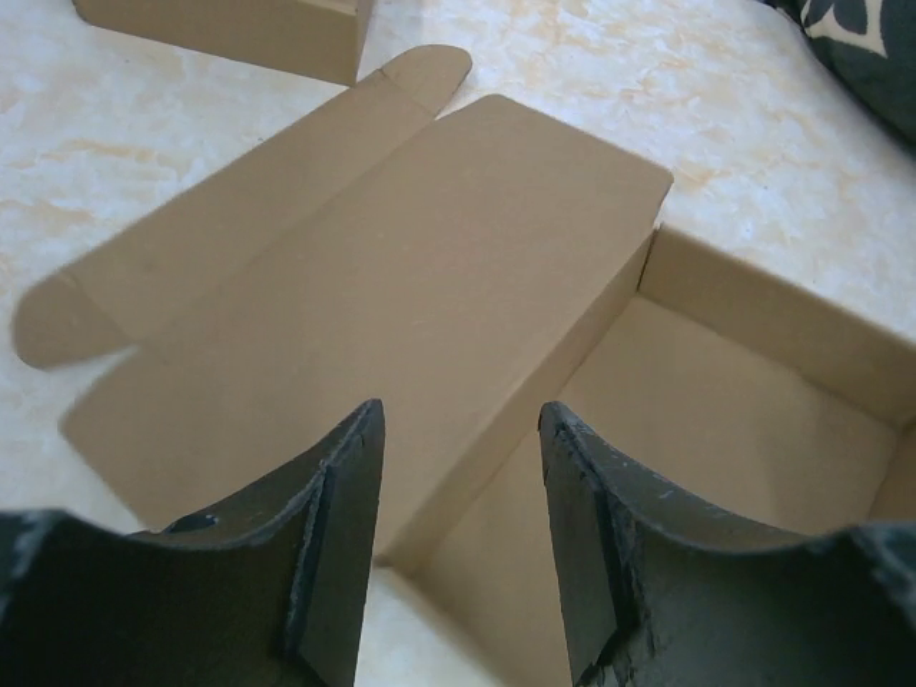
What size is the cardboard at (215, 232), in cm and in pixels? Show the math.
Actual size ≈ 35.3 cm
Opposite edges: (20, 356), (467, 73)
Size in the image = √((467 − 20)² + (356 − 73)²) = 529 px
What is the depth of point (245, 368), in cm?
29.8
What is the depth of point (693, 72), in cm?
50.2
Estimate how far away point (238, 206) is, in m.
0.351
